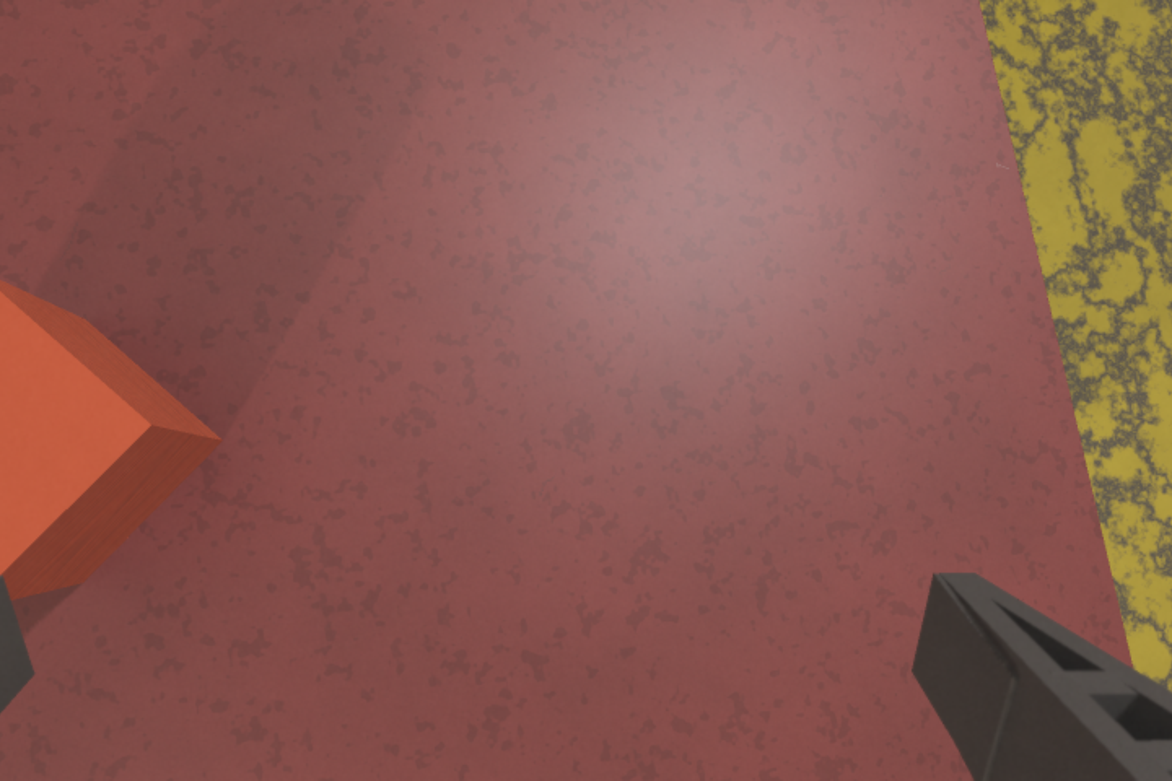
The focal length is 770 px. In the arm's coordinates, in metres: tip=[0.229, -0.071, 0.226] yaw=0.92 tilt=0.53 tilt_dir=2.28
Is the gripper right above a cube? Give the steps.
Cube: at (18, 441)
Spot straight below the gripper: (464, 546)
Gap right in the picture ≈ -0.096 m
Gap up in the picture ≈ 0.027 m
Picture right, in the arm's axes = (cos(yaw), sin(yaw)) = (cos(0.92), sin(0.92)) = (0.606, 0.796)
Picture up, in the arm's axes = (-sin(yaw), cos(yaw)) = (-0.796, 0.606)
Move = gap right · picture right + gap up · picture up = -0.096 · (0.606, 0.796) + 0.027 · (-0.796, 0.606) = (-0.080, -0.060) m
Target = tip + move = (0.229, -0.071) + (-0.080, -0.060) = (0.149, -0.131) m
Length of the move = √((-0.080)² + (-0.060)²) = 0.100 m
Lined up (within 0.02 m)? 0.100 ≥ 0.02, so no
